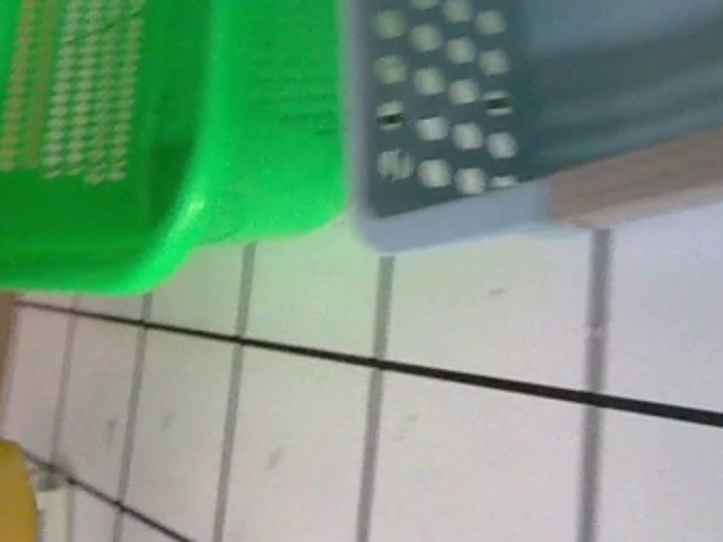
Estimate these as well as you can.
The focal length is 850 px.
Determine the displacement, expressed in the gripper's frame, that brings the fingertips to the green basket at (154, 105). left: 0.138 m, down: 0.118 m, forward: 0.399 m
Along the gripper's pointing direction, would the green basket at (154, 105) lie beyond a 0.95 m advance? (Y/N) N
